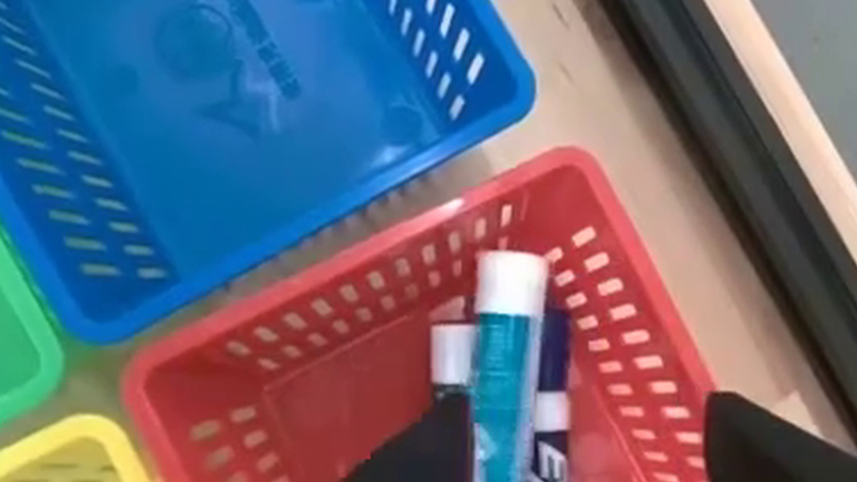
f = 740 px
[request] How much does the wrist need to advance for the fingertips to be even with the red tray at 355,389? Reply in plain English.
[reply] Approx. 0.089 m.
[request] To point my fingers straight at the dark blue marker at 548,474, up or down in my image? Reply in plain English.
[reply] Direction: down.
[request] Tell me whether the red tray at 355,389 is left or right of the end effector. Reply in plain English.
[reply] Pretty sure it's left.
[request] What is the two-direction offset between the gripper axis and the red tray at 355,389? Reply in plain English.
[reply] Move 0.056 m left and 0.044 m down.
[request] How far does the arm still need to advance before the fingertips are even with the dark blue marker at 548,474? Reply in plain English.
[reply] Approximately 0.072 m.
